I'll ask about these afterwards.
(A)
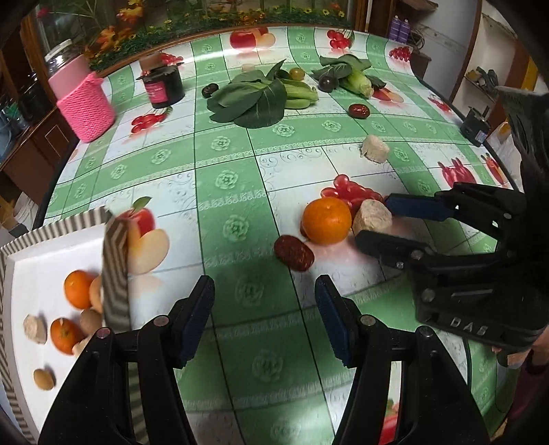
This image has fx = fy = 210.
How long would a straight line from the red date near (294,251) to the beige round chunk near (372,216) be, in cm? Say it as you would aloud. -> six centimetres
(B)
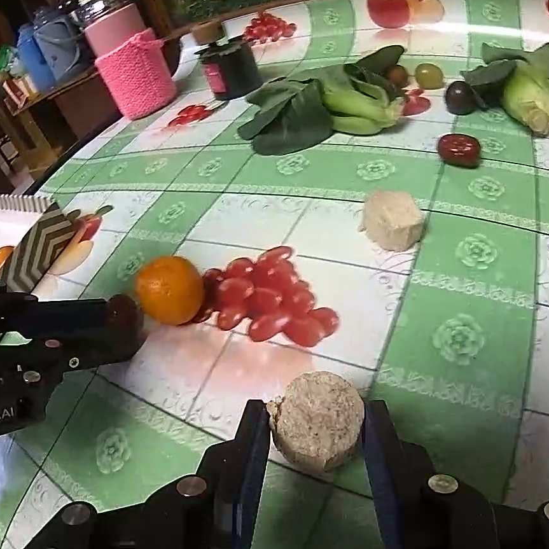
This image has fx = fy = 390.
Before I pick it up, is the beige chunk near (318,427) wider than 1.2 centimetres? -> yes
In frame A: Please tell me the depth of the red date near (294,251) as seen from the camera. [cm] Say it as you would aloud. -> thirteen centimetres
